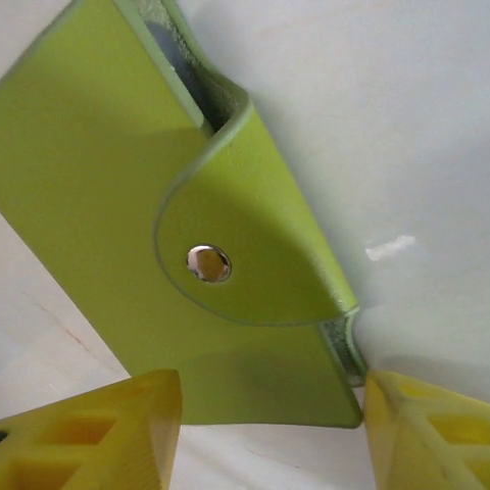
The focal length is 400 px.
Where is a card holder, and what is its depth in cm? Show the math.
Pixel: (137, 195)
Opposite edges: (35, 41), (340, 427)
Size in the image = sqrt((340 - 35)^2 + (427 - 41)^2) = 492 px
Actual size ≈ 11.3 cm
Distance from the camera = focal length * actual size / size in the image = 400 * 11.3 / 492 = 9.2 cm
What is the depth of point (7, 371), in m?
0.222
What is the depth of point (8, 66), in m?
0.103
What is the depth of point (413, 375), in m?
0.102
